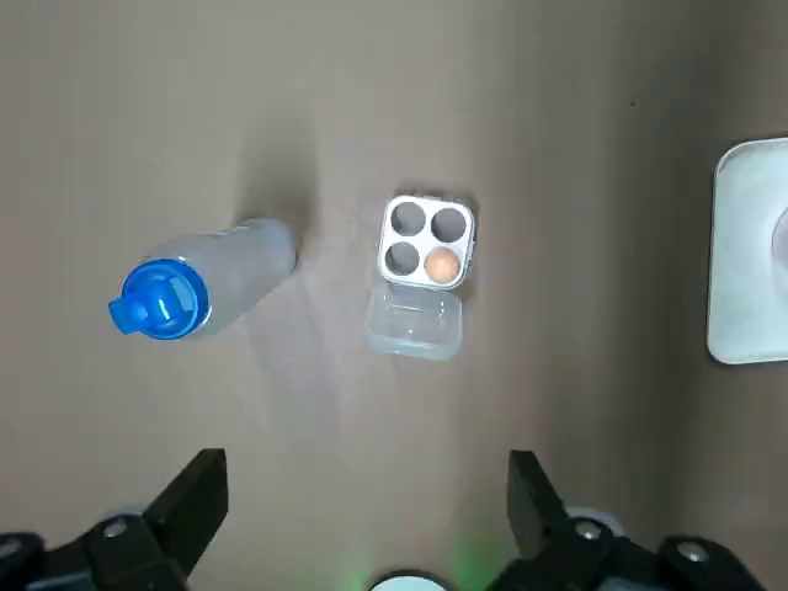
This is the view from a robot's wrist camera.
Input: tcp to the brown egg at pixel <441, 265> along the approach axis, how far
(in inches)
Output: The axial distance from the jaws to the brown egg at pixel <441, 265> is 15.7 inches.
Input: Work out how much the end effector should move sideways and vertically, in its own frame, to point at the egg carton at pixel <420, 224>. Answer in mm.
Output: Aligning the claw with the egg carton at pixel <420, 224> in the gripper frame takes 30 millimetres right and 90 millimetres up.
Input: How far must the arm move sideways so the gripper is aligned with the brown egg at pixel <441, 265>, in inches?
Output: I need to move sideways to line up with the brown egg at pixel <441, 265>, and the move is 2.1 inches right.
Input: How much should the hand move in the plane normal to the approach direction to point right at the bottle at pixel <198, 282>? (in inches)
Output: In the tool frame, pointing the fingers straight at the bottle at pixel <198, 282> calls for a shift of 5.9 inches left and 1.5 inches up.
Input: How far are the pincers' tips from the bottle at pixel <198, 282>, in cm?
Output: The straight-line distance between the gripper tips and the bottle at pixel <198, 282> is 26.8 centimetres.
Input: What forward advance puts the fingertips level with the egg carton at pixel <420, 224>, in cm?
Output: The egg carton at pixel <420, 224> lies ahead of the gripper tips, along the gripper axis, by 42.5 centimetres.
